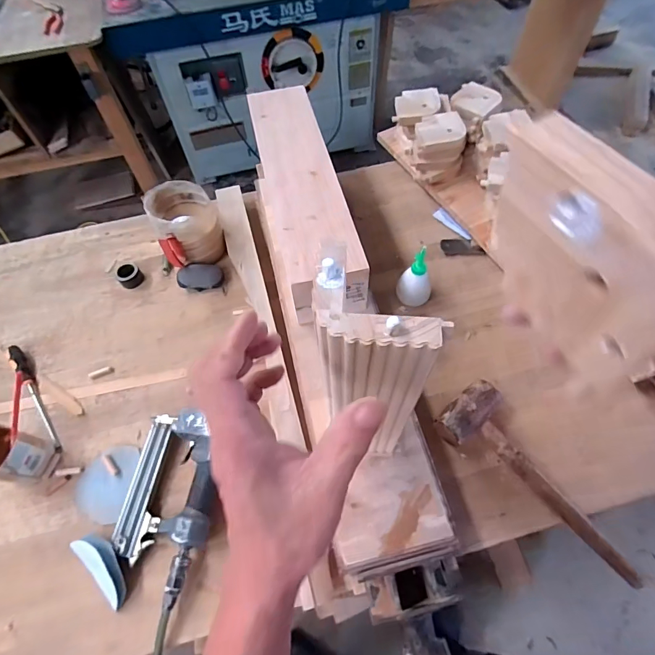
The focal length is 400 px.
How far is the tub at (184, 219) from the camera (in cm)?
81.8
